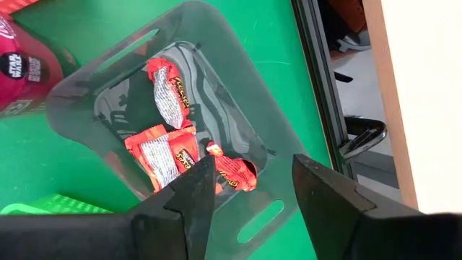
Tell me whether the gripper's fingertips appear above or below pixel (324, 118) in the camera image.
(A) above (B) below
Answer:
(B) below
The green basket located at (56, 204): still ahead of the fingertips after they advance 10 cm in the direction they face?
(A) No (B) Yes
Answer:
(A) No
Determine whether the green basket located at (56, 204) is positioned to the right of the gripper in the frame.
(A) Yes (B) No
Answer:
(B) No
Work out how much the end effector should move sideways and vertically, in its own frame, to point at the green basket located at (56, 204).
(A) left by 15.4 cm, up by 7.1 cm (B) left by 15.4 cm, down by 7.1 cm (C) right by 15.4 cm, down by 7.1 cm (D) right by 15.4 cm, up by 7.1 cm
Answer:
(B) left by 15.4 cm, down by 7.1 cm
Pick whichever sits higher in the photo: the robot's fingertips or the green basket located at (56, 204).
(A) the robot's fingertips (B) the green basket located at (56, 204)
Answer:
(A) the robot's fingertips
